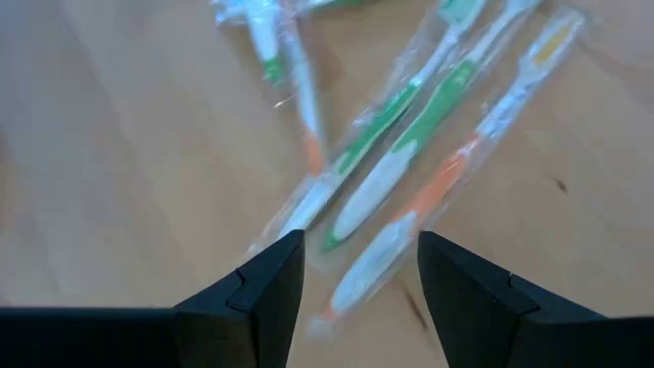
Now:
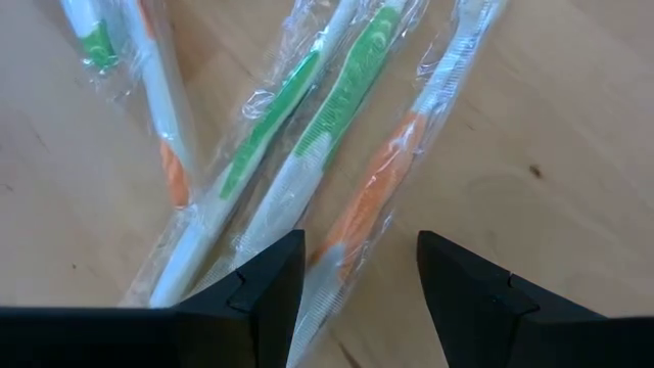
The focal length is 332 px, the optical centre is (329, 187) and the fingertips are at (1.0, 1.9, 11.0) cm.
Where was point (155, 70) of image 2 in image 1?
[304, 82]
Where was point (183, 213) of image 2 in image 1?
[311, 179]
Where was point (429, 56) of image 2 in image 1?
[493, 97]
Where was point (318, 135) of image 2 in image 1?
[409, 141]
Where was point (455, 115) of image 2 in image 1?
[507, 138]
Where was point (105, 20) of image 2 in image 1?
[281, 51]
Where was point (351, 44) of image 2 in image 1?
[438, 83]
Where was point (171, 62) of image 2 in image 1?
[315, 78]
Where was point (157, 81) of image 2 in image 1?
[305, 90]
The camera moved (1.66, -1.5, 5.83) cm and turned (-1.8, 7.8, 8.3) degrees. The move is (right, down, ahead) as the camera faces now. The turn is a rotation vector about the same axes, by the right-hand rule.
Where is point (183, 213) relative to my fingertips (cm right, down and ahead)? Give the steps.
Match in image 1: (311, 179)
Lens distortion: small
Without the rotation = (311, 179) rotated by (1.8, -7.8, -8.3) degrees = (263, 174)
Parallax in x = 263 − 183 = 80 px
Pixels from centre = 263 − 329 = -66 px
Depth = (focal length × move right − pixels from centre × move ahead) ÷ parallax = (332 × 1.66 − (-66) × 5.83) ÷ 80 = (551.12 − (-384.78)) ÷ 80 = 935.9 ÷ 80 = 11.7 cm
Right of the camera = (x − centre x) × depth ÷ focal length = (183 − 329) × 11.7 ÷ 332 = -5.1 cm
Down from the camera = (y − centre y) × depth ÷ focal length = (213 − 187) × 11.7 ÷ 332 = 0.9 cm
Offset = (right, down, depth) − fingertips = (-5.1, 0.9, 11.7) − (1.0, 1.9, 11.0) = (-6.1, -1.0, 0.7) cm
Would the fingertips close on that exact spot? no
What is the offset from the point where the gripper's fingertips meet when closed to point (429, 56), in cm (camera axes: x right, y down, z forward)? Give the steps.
Match in image 1: (493, 97)
Lens distortion: small
Without the rotation = (493, 97) rotated by (1.8, -7.8, -8.3) degrees = (427, 72)
Parallax in y = 72 − 56 = 16 px
Pixels from centre = 72 − 187 = -115 px
Depth = (focal length × move down − pixels from centre × move ahead) ÷ parallax = (332 × (-1.5) − (-115) × 5.83) ÷ 16 = (-498 − (-670.45)) ÷ 16 = 172.45 ÷ 16 = 10.8 cm
Right of the camera = (x − centre x) × depth ÷ focal length = (429 − 329) × 10.8 ÷ 332 = 3.3 cm
Down from the camera = (y − centre y) × depth ÷ focal length = (56 − 187) × 10.8 ÷ 332 = -4.3 cm
Offset = (right, down, depth) − fingertips = (3.3, -4.3, 10.8) − (1.0, 1.9, 11.0) = (2.3, -6.2, -0.2) cm
Would the fingertips close on that exact spot? no
